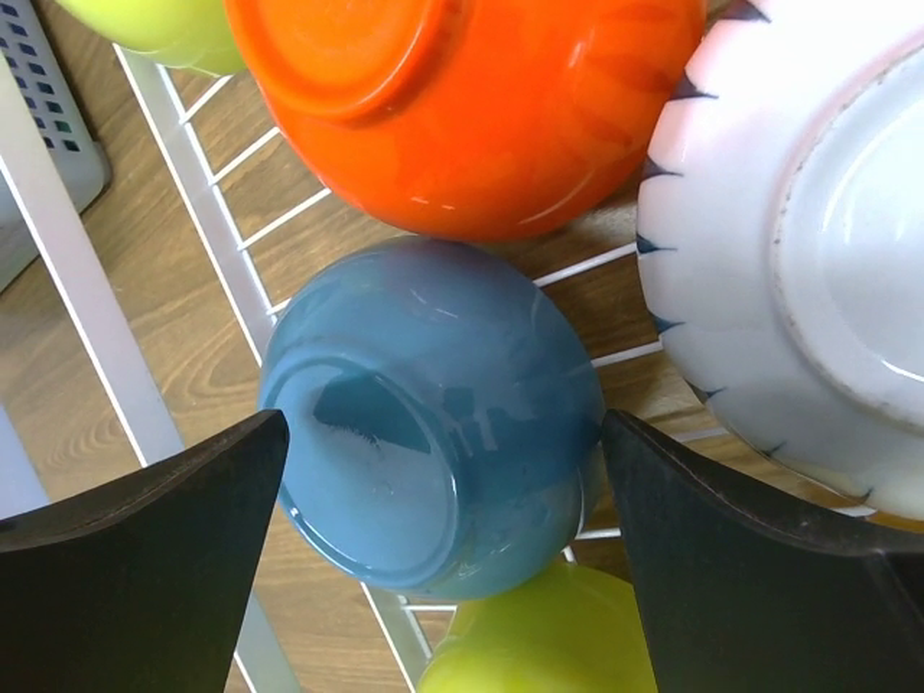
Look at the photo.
[request] Based on this photo, does the yellow-green bowl at pixel [178, 32] appear left of the end effector? Return a boolean.
[reply] true
[request] Pick the yellow-green bowl at pixel [178, 32] as your reference: is the dish rack at pixel [36, 186] to the left or to the right in the frame?
[reply] left
[request] hey, in this photo is the dish rack at pixel [36, 186] on the left or right side of the blue bowl at pixel [435, 389]?
[reply] left
[request] When the yellow-green bowl at pixel [178, 32] is moved to the red-orange bowl at pixel [459, 119], does it go right or left in the photo?
[reply] right
[request] Judging by depth from the camera, is the red-orange bowl at pixel [459, 119] farther or closer than the yellow-green bowl at pixel [178, 32]?
[reply] closer
[request] With the dish rack at pixel [36, 186] as the fixed target, is the blue bowl at pixel [435, 389] moved down or up in the image?
[reply] up
[request] In screen terms, is the red-orange bowl at pixel [459, 119] up or down from the blue bowl at pixel [435, 389]?
[reply] up
